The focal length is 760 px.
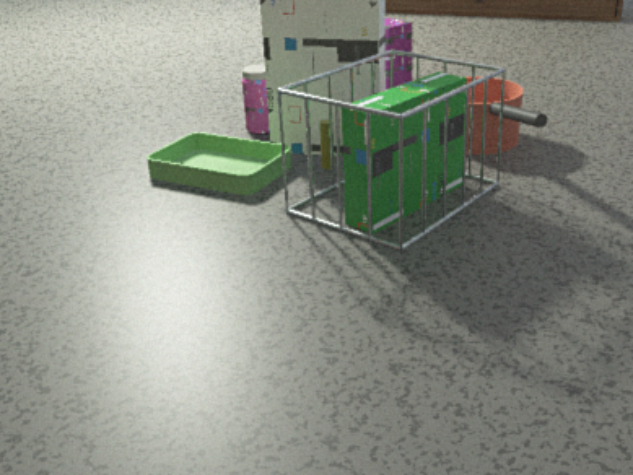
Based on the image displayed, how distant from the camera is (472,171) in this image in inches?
49.51

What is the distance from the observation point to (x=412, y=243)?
1034mm

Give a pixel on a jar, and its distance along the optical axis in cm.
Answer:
(256, 100), 142.6 cm

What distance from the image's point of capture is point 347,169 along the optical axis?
1060 millimetres

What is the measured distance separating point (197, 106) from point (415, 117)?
70.7cm

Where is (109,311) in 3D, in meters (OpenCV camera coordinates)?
(-0.243, 0.087, 0.930)

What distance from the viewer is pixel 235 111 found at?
1601mm

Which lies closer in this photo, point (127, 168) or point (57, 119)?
point (127, 168)

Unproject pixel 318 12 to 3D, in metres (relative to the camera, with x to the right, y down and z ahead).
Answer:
(0.002, -0.368, 1.237)

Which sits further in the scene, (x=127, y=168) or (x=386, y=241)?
(x=127, y=168)

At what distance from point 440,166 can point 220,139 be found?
1.399ft

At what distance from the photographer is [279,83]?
131.3 cm

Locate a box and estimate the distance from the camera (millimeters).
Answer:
(318,41), 1259 millimeters

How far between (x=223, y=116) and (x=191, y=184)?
358 millimetres

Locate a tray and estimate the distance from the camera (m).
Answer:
(218, 158), 1.353 m

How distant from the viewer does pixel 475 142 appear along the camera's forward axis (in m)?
1.31

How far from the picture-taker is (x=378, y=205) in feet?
3.48

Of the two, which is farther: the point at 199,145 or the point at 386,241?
the point at 199,145

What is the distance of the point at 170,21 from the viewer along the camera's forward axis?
97.01 inches

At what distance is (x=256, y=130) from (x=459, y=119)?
45.2 centimetres
